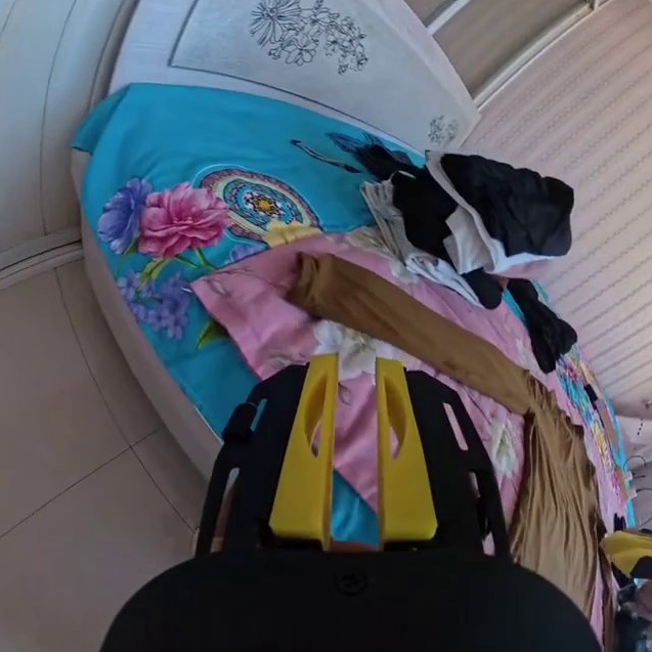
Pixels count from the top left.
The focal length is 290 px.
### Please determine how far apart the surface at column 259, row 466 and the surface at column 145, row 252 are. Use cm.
roughly 28.8 centimeters

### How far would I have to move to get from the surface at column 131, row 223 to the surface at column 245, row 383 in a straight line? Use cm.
roughly 22.4 centimeters

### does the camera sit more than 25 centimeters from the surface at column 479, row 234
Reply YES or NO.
YES

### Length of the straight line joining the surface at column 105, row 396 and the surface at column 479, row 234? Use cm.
roughly 80.2 centimeters

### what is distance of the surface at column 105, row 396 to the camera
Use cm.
roughly 54.4 centimeters

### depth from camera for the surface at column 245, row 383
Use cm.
roughly 25.2 centimeters

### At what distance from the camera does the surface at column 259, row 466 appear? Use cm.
roughly 7.2 centimeters

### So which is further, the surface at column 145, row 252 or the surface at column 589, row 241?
the surface at column 589, row 241

